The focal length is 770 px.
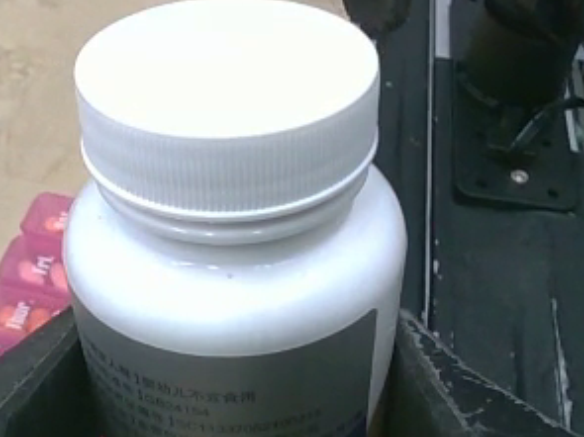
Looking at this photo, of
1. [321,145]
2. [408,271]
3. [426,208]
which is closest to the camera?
[321,145]

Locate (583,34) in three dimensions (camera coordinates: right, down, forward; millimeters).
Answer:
(154, -97, 405)

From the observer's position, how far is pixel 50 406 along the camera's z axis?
0.349ft

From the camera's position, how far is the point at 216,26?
10.2 centimetres

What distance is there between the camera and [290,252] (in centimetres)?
9.5

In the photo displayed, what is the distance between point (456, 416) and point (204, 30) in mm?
58

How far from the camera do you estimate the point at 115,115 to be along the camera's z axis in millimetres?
85

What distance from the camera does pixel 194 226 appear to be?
0.295 ft

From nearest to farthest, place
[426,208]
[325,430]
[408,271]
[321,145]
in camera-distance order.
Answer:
[321,145] → [325,430] → [408,271] → [426,208]

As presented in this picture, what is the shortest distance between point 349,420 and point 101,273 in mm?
43

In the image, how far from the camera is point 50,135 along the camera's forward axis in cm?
45.0

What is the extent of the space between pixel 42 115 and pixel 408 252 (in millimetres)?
230

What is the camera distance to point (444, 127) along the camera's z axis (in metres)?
0.473

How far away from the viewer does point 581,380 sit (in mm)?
366

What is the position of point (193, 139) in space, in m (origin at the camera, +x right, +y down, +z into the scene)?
(-0.011, -0.009, 0.083)

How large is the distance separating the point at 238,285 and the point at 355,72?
0.030m

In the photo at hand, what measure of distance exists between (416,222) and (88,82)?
0.353 m

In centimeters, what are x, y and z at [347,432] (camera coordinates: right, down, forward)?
(0.8, 3.2, 11.6)

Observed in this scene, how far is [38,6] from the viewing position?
1.724 ft

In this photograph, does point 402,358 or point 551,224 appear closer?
point 402,358

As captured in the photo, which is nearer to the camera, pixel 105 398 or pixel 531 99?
pixel 105 398

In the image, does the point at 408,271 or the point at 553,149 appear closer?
the point at 408,271

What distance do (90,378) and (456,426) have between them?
62 mm
